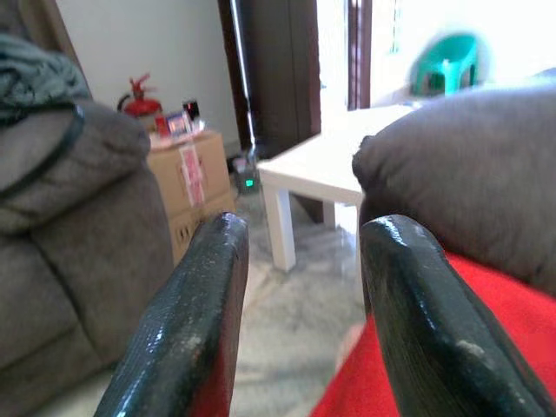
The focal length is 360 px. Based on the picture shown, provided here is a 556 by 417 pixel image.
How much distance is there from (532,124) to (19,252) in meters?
0.754

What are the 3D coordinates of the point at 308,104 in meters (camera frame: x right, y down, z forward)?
(0.091, -0.320, 1.099)

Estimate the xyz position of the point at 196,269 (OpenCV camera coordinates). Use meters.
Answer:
(-0.016, 0.012, 0.067)

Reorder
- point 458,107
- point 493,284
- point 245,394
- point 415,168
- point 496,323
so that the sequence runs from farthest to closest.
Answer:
1. point 245,394
2. point 458,107
3. point 415,168
4. point 493,284
5. point 496,323

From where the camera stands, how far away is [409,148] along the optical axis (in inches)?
15.13

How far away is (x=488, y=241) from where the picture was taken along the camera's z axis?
32.8cm

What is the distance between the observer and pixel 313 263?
1.106m

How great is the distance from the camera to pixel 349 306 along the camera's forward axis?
3.075 feet

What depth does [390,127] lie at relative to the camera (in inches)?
16.99

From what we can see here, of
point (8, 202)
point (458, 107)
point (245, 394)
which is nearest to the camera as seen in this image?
point (458, 107)

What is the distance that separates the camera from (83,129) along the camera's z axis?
0.583 m

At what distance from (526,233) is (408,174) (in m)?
0.120

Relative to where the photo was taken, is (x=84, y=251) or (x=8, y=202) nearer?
(x=8, y=202)

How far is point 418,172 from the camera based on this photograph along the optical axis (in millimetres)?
371

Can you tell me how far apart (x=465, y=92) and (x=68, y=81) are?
0.899m

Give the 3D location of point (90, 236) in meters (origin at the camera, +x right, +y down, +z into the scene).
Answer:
(-0.347, 0.055, 0.642)

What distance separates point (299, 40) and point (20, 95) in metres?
0.741

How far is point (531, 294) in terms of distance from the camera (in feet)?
0.996

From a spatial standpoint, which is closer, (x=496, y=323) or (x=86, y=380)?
(x=496, y=323)

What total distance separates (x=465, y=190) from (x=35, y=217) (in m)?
0.609

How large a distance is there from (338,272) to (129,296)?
0.592 metres

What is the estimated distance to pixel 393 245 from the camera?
8.1 centimetres
